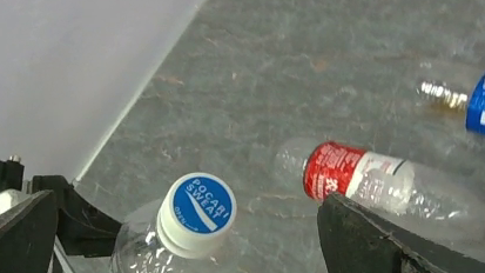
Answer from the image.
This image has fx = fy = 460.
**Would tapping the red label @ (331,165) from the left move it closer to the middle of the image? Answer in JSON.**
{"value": "no"}

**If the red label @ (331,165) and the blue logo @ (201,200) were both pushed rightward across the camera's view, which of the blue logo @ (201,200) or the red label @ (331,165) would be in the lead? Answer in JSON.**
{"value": "the red label"}

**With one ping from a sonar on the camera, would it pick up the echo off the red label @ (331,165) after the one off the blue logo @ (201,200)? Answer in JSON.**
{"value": "yes"}

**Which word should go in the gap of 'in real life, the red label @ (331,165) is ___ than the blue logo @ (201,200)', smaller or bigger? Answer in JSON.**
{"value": "bigger"}

